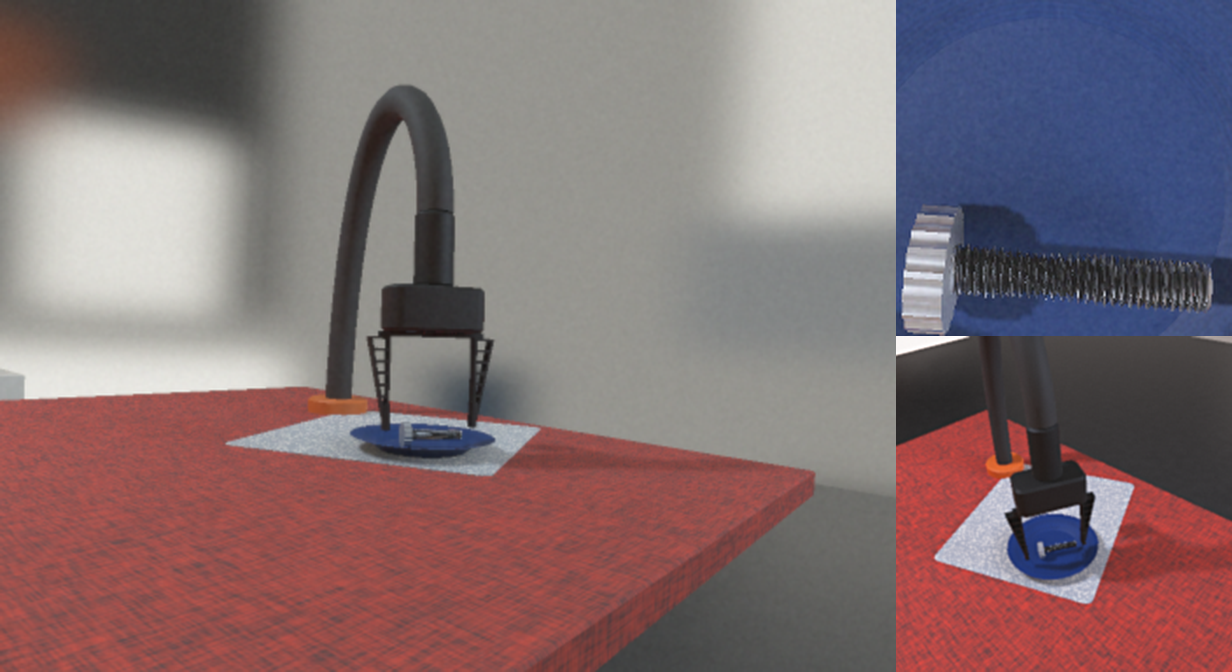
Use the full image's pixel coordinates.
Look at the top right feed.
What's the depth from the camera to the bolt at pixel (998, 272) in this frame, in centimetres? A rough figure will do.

15 centimetres

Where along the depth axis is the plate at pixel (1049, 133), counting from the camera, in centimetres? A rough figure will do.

16 centimetres

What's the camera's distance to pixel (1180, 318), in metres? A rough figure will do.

0.17 metres

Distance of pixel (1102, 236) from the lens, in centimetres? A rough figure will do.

16 centimetres

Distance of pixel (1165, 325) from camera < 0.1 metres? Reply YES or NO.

NO

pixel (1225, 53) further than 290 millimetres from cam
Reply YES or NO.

NO

